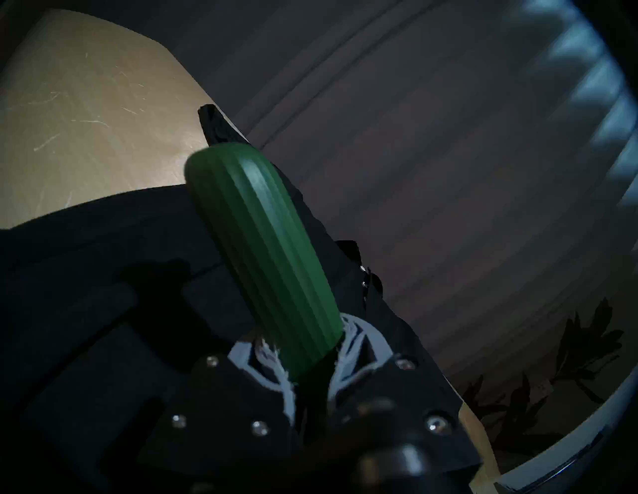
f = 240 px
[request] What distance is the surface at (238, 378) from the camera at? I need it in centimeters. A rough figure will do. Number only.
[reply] 7
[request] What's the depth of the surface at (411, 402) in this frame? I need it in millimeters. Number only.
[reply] 62
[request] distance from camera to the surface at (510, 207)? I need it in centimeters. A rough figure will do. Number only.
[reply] 93
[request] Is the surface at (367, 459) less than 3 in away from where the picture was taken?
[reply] Yes
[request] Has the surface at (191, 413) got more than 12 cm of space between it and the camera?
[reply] No
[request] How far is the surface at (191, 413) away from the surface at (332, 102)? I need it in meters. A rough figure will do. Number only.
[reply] 1.00
